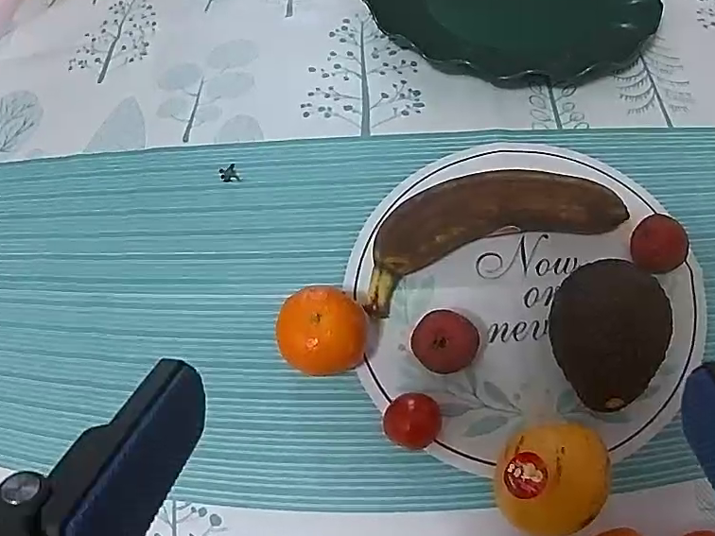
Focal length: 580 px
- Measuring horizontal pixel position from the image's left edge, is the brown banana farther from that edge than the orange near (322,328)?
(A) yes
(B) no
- (A)
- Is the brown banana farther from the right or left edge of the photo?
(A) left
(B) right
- (A)
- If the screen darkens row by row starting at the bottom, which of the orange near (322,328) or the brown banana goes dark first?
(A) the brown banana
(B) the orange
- (B)
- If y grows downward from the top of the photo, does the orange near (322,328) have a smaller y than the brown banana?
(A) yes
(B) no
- (B)
